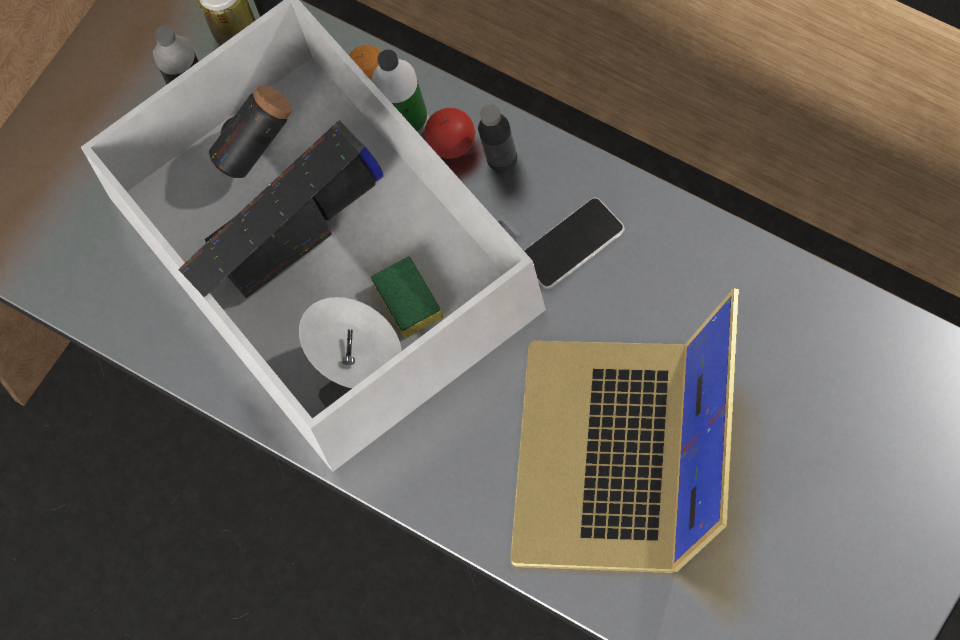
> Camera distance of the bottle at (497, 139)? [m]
4.0 m
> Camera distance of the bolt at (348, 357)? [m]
3.9 m
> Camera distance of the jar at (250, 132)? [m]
4.0 m
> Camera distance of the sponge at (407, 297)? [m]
4.0 m
